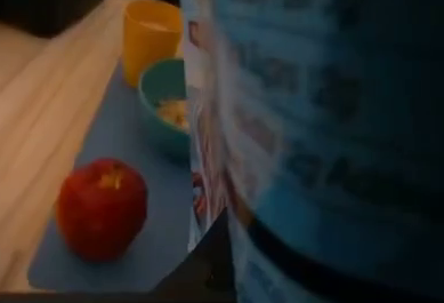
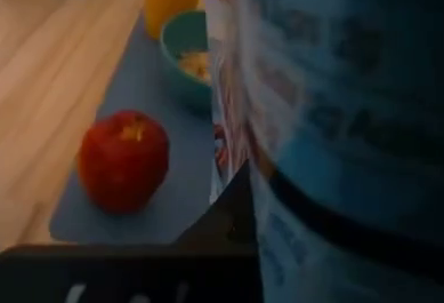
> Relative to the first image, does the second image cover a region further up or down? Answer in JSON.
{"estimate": "down"}
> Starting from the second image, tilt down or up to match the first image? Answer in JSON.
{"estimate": "up"}
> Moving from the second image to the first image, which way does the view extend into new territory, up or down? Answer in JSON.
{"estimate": "up"}
